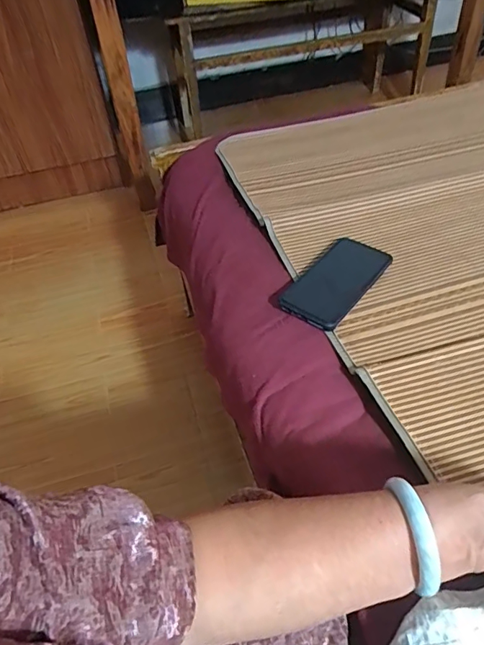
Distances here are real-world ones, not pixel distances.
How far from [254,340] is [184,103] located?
1.658m

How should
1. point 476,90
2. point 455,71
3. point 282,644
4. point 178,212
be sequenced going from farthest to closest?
point 455,71, point 476,90, point 178,212, point 282,644

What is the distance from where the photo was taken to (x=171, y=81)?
2061mm

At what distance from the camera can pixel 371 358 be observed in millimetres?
521

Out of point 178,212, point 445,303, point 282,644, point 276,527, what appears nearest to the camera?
point 276,527

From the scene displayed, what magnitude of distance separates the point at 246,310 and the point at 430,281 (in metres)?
0.235

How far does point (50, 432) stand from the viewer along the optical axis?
3.389ft

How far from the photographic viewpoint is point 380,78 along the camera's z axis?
214.3cm

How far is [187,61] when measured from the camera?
156.6 centimetres

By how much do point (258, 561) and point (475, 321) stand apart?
1.268ft

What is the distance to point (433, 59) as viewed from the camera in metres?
1.782

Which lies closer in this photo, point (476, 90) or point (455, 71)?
point (476, 90)

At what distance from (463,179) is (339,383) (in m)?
0.450

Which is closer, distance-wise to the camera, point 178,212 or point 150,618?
point 150,618

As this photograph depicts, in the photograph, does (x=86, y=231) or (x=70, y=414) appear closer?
(x=70, y=414)

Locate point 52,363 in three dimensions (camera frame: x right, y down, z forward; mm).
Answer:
(-469, 102, 1163)

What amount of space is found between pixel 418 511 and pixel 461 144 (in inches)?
28.49

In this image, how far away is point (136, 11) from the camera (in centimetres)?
132.2

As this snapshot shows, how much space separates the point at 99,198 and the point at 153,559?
5.169ft

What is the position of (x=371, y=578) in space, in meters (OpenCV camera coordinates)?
(0.083, 0.165, 0.303)

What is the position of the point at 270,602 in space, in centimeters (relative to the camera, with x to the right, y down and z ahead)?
(1.8, 18.1, 30.4)

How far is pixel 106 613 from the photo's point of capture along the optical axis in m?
0.257

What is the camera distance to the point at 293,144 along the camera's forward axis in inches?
33.49
